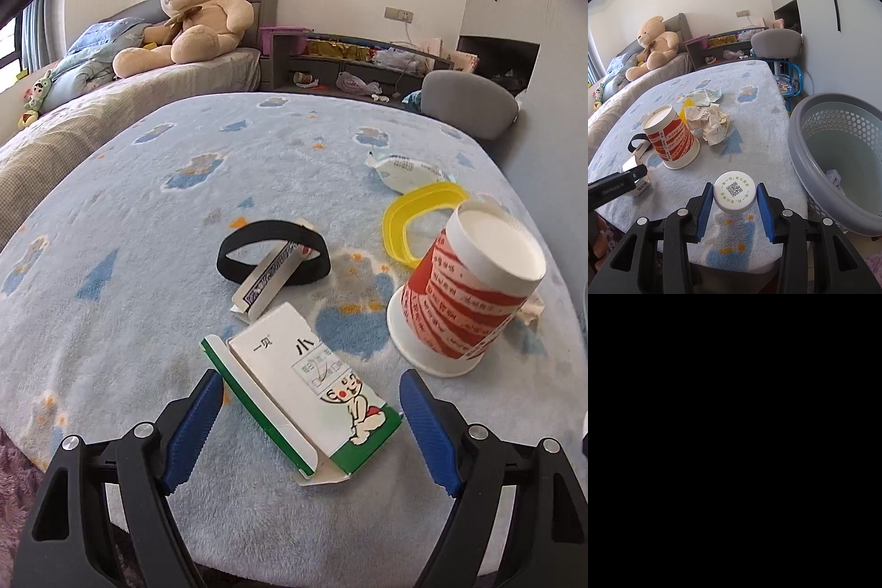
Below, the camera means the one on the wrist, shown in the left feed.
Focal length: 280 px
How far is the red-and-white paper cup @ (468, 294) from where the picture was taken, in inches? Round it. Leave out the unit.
4
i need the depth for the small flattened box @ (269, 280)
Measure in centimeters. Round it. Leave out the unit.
16
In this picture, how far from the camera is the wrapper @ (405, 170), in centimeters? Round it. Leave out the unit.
23
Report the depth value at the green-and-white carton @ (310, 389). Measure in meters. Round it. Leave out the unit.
0.12
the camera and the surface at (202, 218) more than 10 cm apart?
Yep.
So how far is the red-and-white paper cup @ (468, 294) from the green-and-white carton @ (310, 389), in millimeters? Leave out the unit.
81
